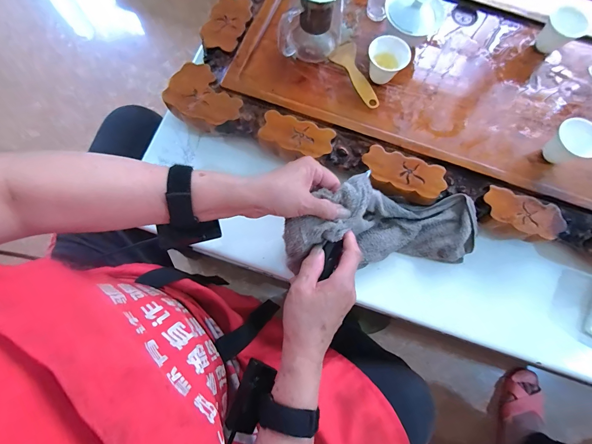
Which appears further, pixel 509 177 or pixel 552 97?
pixel 552 97

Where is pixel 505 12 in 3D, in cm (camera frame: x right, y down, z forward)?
(37.0, -37.1, 52.4)

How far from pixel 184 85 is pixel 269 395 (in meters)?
0.426

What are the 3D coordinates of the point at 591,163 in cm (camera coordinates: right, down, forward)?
(44.6, -8.9, 44.6)

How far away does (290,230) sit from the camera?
34.0cm

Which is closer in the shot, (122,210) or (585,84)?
(122,210)

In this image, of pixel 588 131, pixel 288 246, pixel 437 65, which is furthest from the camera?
pixel 437 65

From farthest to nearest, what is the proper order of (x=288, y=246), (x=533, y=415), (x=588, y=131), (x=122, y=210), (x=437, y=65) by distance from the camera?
1. (x=533, y=415)
2. (x=437, y=65)
3. (x=588, y=131)
4. (x=288, y=246)
5. (x=122, y=210)

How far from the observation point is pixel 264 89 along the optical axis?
1.471ft

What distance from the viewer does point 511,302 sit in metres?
0.446

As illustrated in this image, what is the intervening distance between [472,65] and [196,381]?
60.0 cm

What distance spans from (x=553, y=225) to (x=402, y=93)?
28.5 cm

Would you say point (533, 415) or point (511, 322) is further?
point (533, 415)

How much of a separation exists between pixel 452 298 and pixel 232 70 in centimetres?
47.1

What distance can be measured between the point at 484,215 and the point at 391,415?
0.303 m

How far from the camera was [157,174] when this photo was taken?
28.6 cm

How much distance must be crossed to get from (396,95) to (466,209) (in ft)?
0.669

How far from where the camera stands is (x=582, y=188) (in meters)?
0.433

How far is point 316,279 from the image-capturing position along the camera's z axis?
0.319 meters

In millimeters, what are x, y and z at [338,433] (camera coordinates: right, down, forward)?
(53, 267, 374)

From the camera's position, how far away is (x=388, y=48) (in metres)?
0.426

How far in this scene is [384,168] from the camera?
419 mm

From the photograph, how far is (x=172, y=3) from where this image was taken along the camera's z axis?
43.12 inches
